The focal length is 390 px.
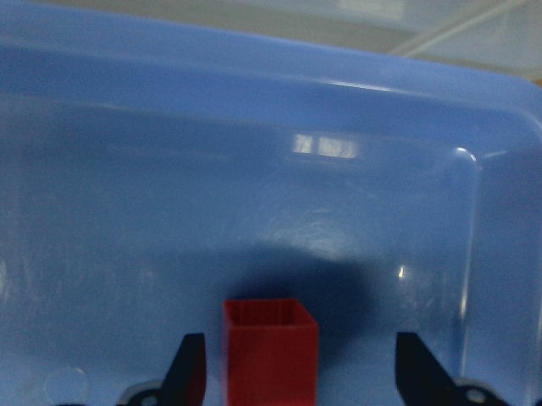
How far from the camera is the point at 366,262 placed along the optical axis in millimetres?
173

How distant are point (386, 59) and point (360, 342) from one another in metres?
0.12

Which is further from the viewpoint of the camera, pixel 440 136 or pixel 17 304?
pixel 440 136

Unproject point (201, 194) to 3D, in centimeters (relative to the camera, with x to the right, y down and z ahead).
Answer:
(-2.9, -0.3, 15.7)

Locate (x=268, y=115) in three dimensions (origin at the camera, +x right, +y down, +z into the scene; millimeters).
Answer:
(-2, -35, 157)

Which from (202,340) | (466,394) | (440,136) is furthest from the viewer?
(440,136)

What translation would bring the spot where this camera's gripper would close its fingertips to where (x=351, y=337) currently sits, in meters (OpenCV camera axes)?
(0.022, 0.002, 0.013)

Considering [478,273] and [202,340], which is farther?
[478,273]

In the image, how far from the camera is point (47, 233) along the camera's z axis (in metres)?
0.15

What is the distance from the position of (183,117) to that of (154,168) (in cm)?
2.3

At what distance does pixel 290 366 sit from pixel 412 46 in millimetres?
142

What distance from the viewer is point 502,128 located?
16.0 centimetres

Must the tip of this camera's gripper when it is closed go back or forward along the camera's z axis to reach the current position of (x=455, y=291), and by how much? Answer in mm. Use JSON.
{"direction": "forward", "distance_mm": 23}

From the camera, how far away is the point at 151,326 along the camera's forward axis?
0.16 m

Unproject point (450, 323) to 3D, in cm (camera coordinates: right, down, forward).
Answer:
(8.2, 5.7, 18.3)

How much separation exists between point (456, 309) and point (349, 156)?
0.09 meters

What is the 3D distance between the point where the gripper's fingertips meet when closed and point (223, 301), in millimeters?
37

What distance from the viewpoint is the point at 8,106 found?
14.2cm

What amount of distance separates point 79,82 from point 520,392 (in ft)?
0.70

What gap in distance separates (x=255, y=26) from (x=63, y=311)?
135 mm

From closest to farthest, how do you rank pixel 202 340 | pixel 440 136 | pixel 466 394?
1. pixel 466 394
2. pixel 202 340
3. pixel 440 136

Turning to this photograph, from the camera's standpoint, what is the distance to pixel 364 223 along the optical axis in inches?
6.78

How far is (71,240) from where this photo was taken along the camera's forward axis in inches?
5.84

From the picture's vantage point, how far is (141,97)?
0.14 metres

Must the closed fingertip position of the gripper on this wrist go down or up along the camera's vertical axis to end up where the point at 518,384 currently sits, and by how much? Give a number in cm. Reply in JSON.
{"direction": "down", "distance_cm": 2.0}

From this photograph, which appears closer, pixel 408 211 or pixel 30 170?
pixel 30 170

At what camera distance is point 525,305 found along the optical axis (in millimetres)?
166
